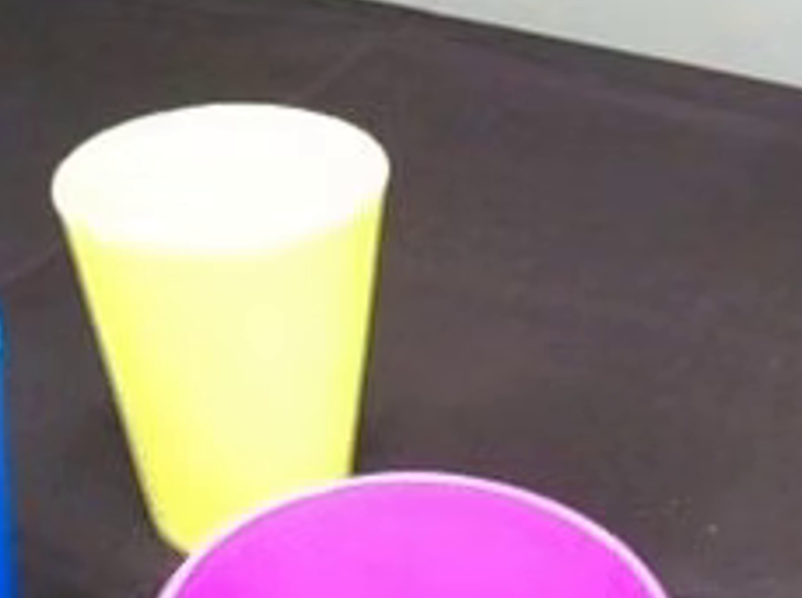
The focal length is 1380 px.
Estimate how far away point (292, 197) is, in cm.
28.5
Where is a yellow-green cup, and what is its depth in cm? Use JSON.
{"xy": [218, 351], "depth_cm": 25.3}
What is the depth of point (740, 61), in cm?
77.9
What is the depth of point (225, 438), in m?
0.268
